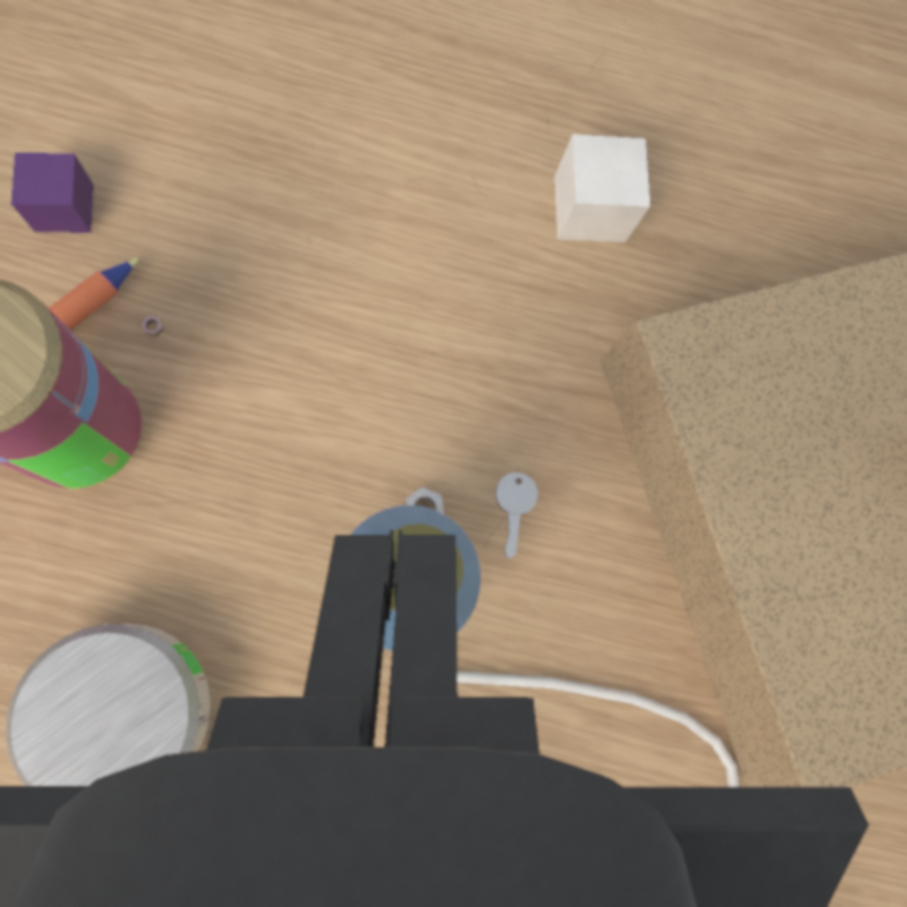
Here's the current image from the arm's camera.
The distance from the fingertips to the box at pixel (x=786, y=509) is 11.3 in.
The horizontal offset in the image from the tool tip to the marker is 7.1 in left.
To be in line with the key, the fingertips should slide 1.8 in right.
